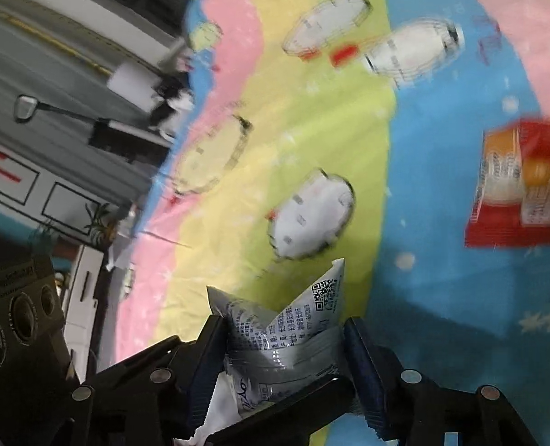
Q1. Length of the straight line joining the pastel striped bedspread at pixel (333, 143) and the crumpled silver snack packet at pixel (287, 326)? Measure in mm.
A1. 172 millimeters.

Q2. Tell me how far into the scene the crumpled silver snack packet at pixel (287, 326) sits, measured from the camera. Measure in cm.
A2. 10 centimeters.

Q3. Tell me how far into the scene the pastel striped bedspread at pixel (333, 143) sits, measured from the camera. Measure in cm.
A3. 23 centimeters.

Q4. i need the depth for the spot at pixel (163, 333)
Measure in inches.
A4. 11 inches.

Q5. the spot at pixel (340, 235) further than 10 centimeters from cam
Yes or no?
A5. Yes.

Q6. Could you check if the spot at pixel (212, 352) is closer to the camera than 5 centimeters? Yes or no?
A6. No.

